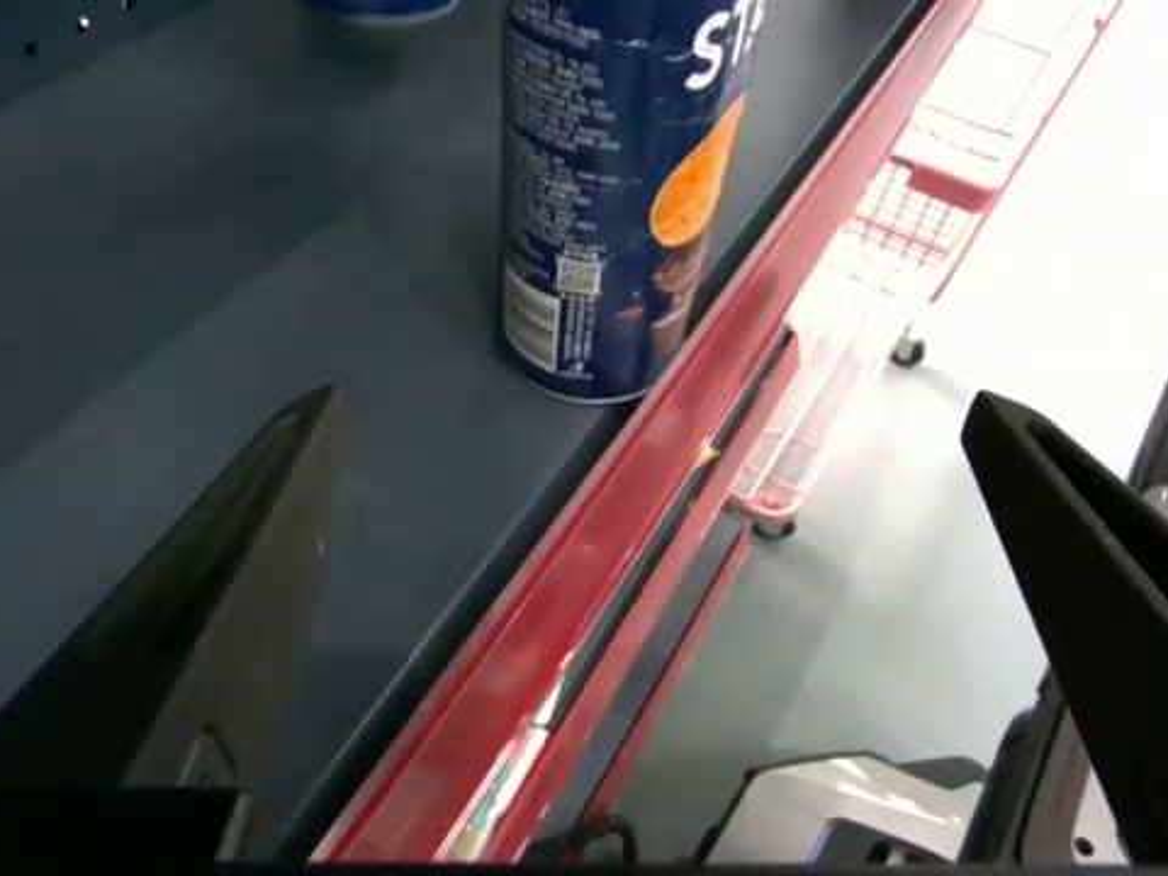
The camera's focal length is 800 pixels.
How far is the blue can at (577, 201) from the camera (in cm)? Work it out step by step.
Physical size ≈ 6.1 cm
Edges: (502, 201), (716, 201)
Apparent size = 716 - 502 = 214 px
Depth = focal length · physical size / apparent size = 800 · 6.1 / 214 = 22.8 cm
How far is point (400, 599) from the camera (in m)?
0.223
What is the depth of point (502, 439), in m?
0.256
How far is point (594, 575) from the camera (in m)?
0.248
